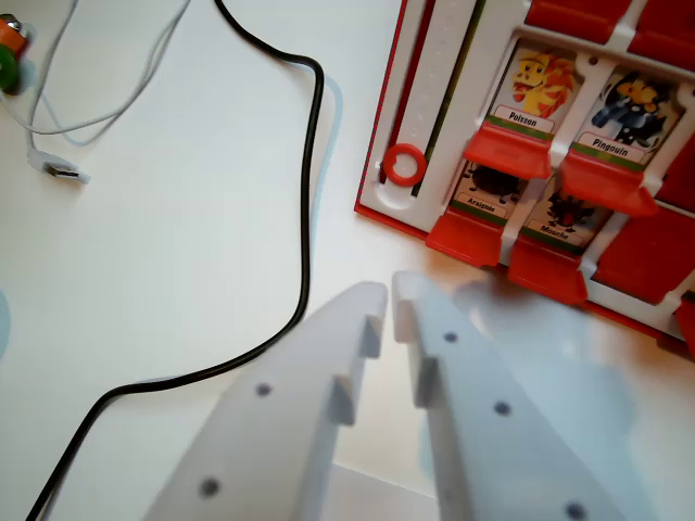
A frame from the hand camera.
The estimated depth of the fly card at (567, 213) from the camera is fifteen centimetres.
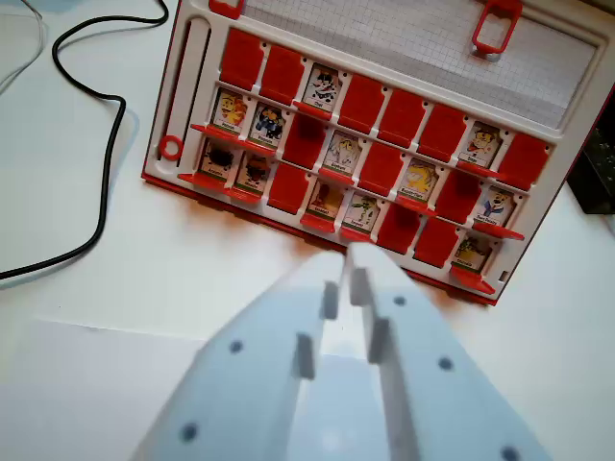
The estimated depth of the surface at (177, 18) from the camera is twenty-four centimetres.
